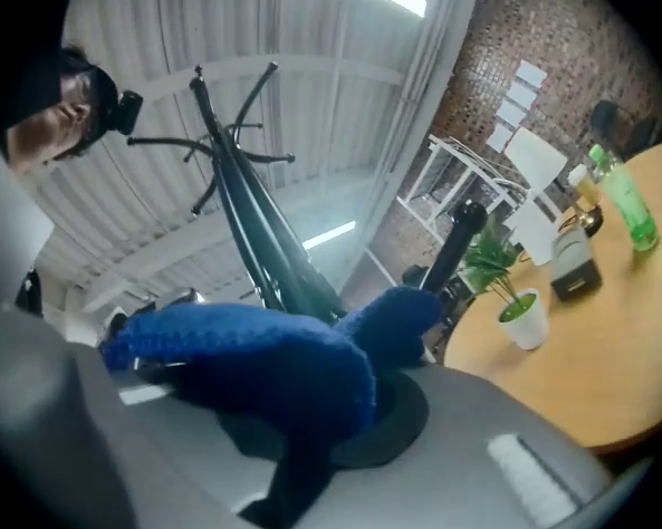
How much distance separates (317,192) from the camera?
2.291m

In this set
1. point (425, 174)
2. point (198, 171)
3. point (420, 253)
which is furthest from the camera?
point (420, 253)

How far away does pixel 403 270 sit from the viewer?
376.1 cm

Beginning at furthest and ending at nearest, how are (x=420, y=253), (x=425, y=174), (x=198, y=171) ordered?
(x=420, y=253)
(x=425, y=174)
(x=198, y=171)

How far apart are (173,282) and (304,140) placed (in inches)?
125.18

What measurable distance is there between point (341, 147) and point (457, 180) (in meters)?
1.784

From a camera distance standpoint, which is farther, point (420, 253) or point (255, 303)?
point (255, 303)

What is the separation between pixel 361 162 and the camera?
2688mm

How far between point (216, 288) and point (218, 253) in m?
1.178

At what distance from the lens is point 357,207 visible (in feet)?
12.038

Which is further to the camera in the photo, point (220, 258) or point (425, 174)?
point (220, 258)

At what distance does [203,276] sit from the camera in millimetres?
2747

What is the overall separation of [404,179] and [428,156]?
618 mm

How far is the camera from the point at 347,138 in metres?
2.116

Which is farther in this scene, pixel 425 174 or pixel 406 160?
pixel 406 160

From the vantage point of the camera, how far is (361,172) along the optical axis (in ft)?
8.812

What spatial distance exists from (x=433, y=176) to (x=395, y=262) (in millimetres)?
2217

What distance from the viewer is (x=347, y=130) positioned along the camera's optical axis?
1.977 meters

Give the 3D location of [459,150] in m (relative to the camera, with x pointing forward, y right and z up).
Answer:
(1.616, 1.698, 1.479)

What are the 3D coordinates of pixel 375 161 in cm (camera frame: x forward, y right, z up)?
(285.8, 86.7, 197.8)

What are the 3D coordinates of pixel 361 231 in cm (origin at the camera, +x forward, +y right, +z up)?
(440.1, 80.7, 87.7)

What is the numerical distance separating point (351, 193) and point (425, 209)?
4.660 ft

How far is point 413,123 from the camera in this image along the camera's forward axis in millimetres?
1950
